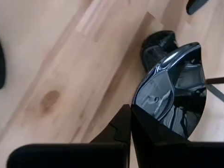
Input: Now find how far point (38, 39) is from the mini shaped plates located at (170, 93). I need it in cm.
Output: 18.3
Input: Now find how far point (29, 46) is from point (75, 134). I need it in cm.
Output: 13.6
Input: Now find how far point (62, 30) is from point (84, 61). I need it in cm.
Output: 5.4
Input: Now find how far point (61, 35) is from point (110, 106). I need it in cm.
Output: 12.8
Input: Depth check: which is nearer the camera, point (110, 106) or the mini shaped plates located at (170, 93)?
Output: mini shaped plates located at (170, 93)
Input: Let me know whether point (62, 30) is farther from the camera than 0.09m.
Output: Yes
